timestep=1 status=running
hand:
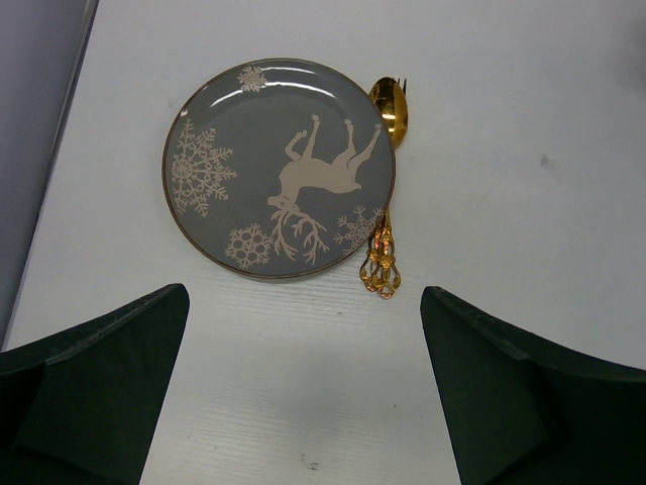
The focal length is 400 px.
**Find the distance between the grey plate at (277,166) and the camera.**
It's roughly 0.374 metres from the lens.

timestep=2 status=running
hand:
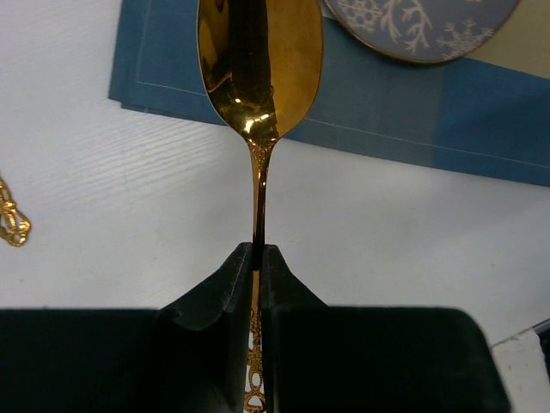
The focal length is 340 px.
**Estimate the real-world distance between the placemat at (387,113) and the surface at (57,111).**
The distance is about 0.287 metres.

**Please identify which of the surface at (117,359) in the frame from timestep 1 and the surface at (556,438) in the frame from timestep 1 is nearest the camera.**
The surface at (556,438) in the frame from timestep 1 is closer.

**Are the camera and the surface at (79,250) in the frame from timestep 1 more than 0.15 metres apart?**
yes

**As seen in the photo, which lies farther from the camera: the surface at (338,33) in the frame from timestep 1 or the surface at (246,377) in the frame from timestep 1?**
The surface at (338,33) in the frame from timestep 1, I'd say.

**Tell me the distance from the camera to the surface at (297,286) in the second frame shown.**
Maybe 0.093 metres.

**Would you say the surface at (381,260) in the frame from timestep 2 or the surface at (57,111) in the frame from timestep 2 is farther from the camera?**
The surface at (381,260) in the frame from timestep 2 is the more distant one.

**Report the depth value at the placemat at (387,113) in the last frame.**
I'd estimate 0.314 metres.

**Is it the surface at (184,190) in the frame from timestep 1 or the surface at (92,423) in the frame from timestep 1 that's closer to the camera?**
The surface at (92,423) in the frame from timestep 1 is nearer.

